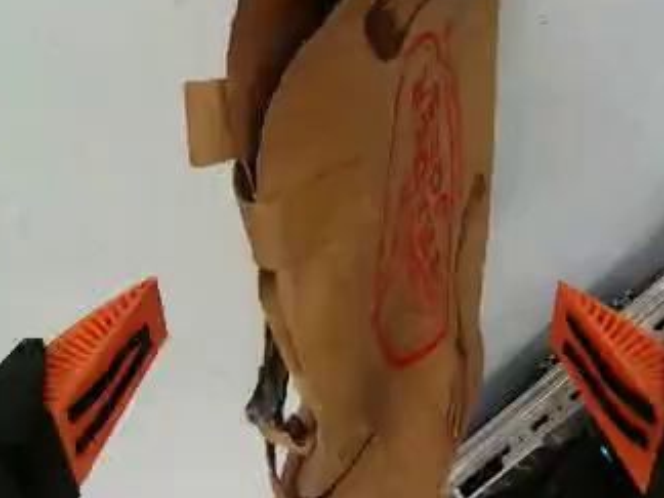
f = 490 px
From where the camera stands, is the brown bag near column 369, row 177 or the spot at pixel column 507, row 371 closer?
The brown bag near column 369, row 177
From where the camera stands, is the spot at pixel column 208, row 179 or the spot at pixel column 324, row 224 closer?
The spot at pixel column 324, row 224
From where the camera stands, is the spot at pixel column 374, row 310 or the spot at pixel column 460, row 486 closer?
The spot at pixel column 374, row 310
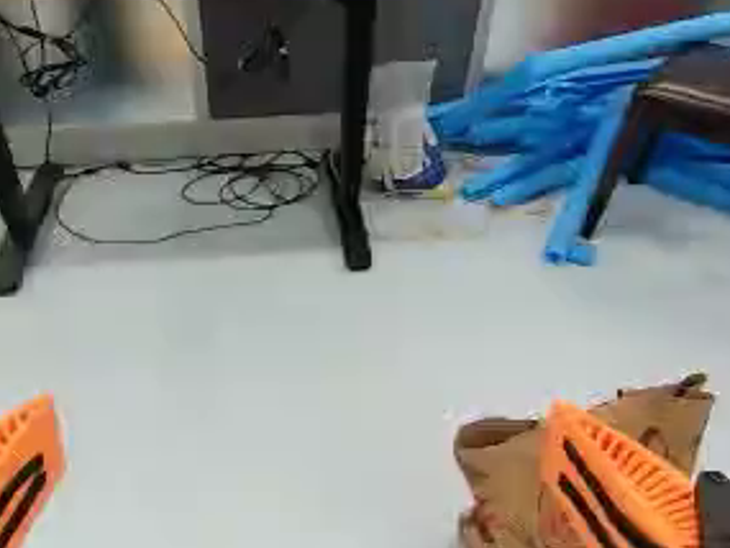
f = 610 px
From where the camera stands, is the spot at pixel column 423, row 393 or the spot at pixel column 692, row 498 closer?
The spot at pixel column 692, row 498
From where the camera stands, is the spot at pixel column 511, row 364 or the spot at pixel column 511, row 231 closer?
The spot at pixel column 511, row 364
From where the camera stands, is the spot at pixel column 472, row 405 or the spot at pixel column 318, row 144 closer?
The spot at pixel column 472, row 405
